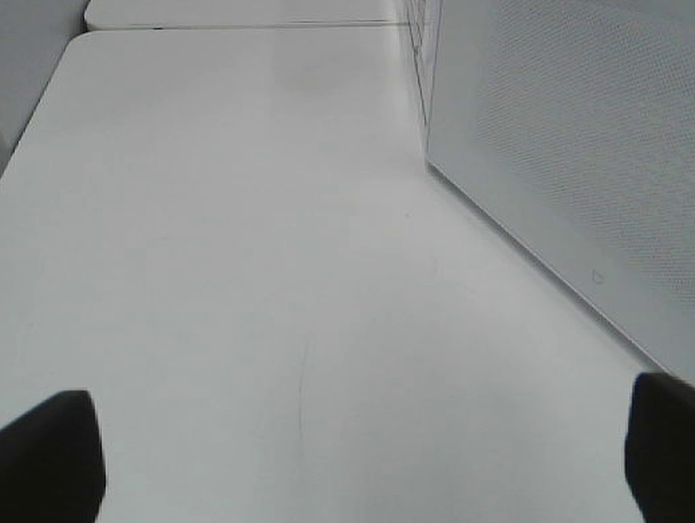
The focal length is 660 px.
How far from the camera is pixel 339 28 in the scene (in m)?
0.698

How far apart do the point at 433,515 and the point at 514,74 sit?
0.864 ft

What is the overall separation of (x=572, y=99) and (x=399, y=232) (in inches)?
6.49

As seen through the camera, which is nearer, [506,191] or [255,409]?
[255,409]

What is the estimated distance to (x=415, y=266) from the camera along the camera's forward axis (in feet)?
1.551

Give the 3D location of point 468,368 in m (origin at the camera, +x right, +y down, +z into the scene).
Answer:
(0.075, 0.067, 0.414)

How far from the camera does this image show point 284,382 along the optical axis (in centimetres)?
40.9

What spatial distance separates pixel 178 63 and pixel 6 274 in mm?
284

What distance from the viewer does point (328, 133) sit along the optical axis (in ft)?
1.898

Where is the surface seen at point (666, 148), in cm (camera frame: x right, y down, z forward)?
(16.2, -5.8, 33.5)

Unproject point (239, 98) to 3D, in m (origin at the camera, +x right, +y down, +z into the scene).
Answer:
(-0.101, -0.151, 0.615)

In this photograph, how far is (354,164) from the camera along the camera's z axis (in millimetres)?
550

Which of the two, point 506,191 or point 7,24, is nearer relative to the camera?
point 506,191

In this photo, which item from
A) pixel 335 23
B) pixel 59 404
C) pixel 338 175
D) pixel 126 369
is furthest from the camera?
pixel 335 23

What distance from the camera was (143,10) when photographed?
0.729 m

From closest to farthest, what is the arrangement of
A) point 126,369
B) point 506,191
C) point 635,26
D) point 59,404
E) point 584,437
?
point 59,404 → point 635,26 → point 584,437 → point 126,369 → point 506,191

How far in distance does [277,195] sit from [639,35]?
11.41 inches

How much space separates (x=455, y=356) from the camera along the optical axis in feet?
1.379

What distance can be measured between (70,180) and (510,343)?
0.370 metres

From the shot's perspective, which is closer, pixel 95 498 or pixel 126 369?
pixel 95 498

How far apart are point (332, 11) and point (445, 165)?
0.297 m

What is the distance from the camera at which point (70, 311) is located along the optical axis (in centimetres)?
45.1

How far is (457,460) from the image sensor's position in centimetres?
37.2
